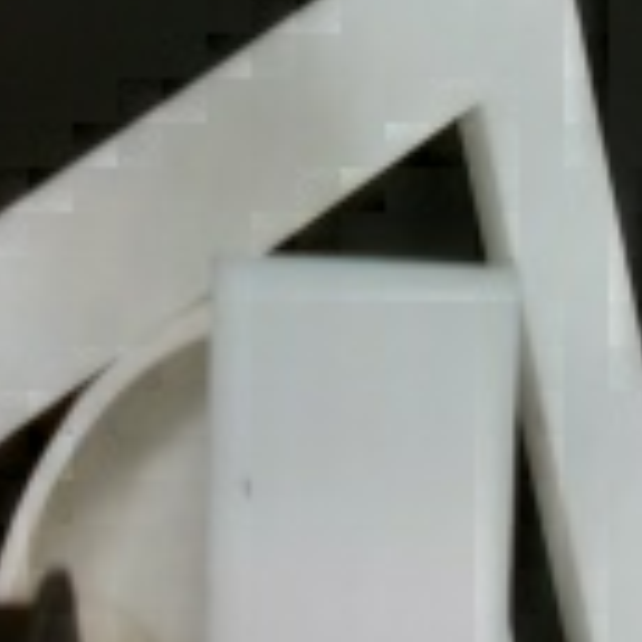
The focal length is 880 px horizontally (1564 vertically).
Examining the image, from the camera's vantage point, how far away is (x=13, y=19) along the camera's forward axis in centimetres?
18.2

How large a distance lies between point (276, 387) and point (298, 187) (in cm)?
6.2

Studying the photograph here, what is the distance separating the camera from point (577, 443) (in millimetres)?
167

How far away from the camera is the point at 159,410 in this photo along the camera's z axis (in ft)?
0.60

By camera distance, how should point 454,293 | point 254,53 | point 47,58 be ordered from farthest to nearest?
1. point 47,58
2. point 254,53
3. point 454,293

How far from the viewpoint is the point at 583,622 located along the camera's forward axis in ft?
0.57

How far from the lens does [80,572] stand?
188 mm

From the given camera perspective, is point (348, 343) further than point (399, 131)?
No

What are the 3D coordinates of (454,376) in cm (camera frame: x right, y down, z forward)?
(1.5, 0.4, 10.0)

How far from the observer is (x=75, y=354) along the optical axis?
0.16m

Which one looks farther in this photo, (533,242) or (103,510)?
(103,510)

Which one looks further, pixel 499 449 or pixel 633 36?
pixel 633 36

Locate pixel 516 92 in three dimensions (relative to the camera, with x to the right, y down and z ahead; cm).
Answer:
(3.6, -2.4, 15.9)

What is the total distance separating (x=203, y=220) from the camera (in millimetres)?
159

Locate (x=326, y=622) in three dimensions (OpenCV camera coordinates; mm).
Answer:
(1, 19, 103)

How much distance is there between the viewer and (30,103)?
0.603ft

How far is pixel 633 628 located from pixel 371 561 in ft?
0.29

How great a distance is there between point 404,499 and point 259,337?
0.064 ft

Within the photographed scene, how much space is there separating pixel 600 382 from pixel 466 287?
7.6 centimetres

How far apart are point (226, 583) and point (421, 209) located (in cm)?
9.8

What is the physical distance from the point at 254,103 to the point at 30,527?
6.0cm

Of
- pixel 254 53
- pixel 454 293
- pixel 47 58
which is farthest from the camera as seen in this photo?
pixel 47 58

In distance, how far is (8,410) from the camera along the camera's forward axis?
0.528 ft
